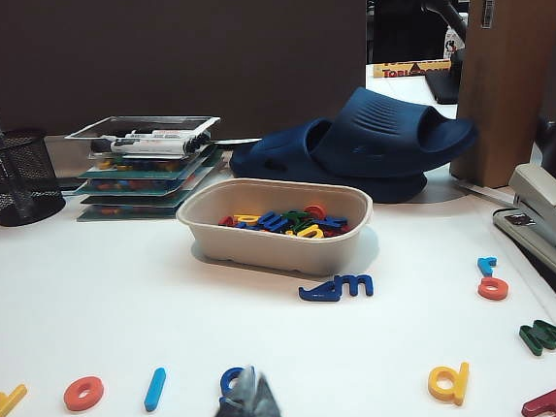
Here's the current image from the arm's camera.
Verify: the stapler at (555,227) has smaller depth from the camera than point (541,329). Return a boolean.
False
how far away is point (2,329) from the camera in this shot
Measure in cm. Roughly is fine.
About 38 centimeters.
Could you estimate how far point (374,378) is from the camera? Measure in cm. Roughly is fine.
About 29 centimeters.
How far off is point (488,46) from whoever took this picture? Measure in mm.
About 476 millimeters.
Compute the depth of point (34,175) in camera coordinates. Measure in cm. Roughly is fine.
About 56 centimeters.
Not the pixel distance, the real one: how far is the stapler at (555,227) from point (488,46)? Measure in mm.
About 217 millimeters.
